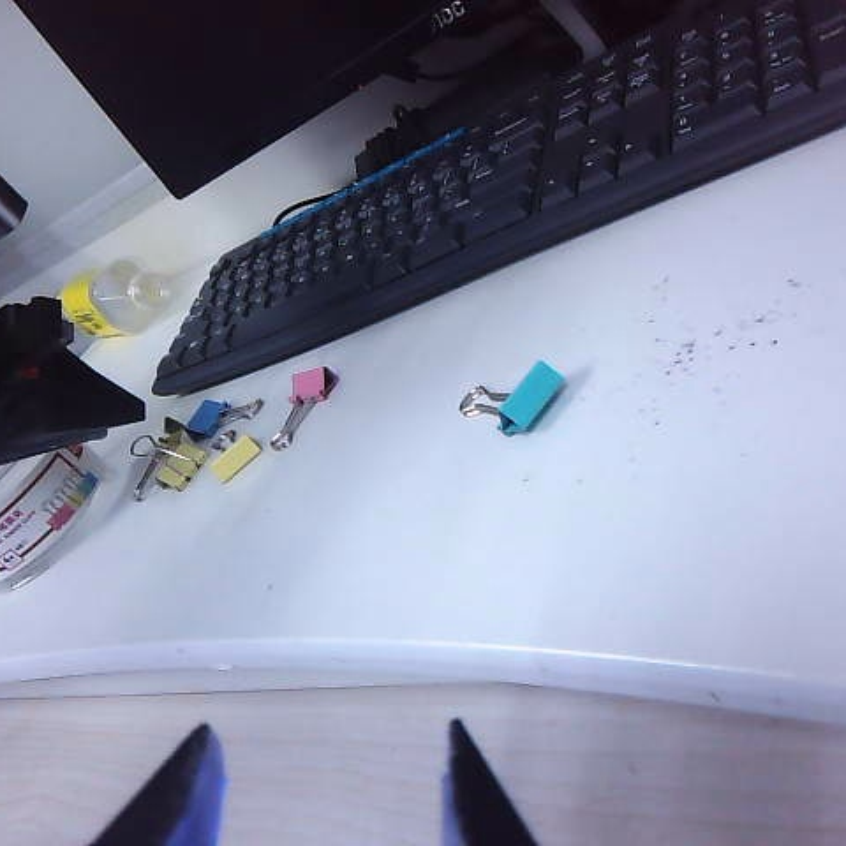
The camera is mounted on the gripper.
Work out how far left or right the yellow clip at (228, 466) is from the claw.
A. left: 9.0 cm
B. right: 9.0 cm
A
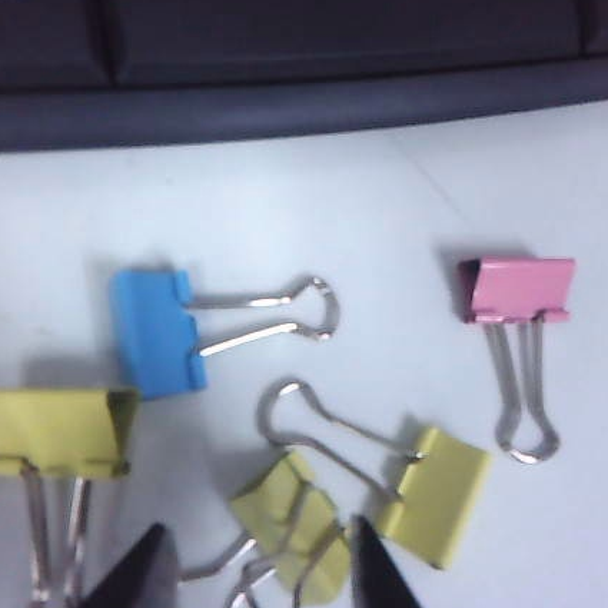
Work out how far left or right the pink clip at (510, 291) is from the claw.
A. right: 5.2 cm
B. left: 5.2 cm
A
